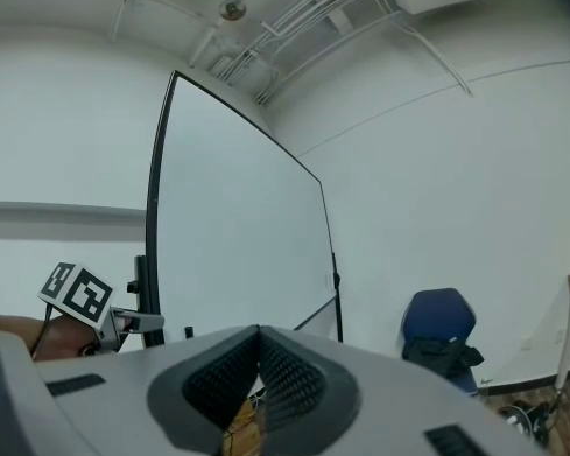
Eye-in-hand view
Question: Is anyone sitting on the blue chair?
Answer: No, nobody is.

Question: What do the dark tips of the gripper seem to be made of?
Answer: They seem to be made of textured black rubber or plastic.

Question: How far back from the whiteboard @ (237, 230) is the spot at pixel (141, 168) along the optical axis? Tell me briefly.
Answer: 298 mm more distance.

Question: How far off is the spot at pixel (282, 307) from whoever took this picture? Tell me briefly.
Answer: Looks like 620 mm.

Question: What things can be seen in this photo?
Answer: There is a gripper, a large whiteboard, a cube with black-and-white markers, a blue chair with dark fabric on it, and pipes along the ceiling.

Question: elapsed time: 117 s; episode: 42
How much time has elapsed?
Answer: 117 s

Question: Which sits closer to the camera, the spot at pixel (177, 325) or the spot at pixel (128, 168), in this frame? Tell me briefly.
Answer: The nearer one is the spot at pixel (177, 325).

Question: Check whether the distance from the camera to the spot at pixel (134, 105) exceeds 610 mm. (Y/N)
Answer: Y

